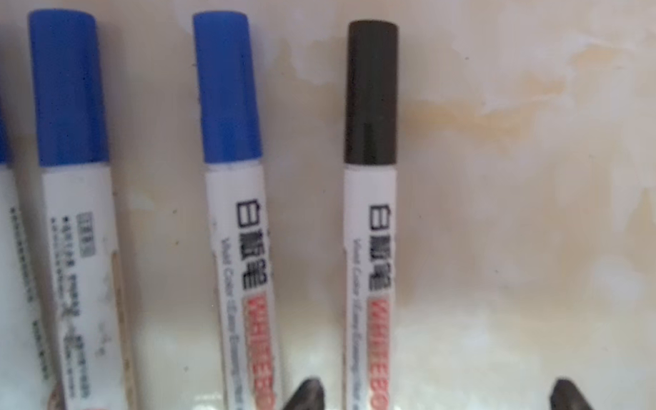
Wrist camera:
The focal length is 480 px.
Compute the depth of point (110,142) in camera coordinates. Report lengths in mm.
139 mm
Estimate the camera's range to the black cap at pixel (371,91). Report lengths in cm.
11.9 cm
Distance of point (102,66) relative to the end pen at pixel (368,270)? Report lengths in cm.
8.4 cm
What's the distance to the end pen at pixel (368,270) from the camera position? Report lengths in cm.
12.7 cm
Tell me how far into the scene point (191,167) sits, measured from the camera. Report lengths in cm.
13.8 cm
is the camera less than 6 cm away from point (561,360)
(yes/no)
no
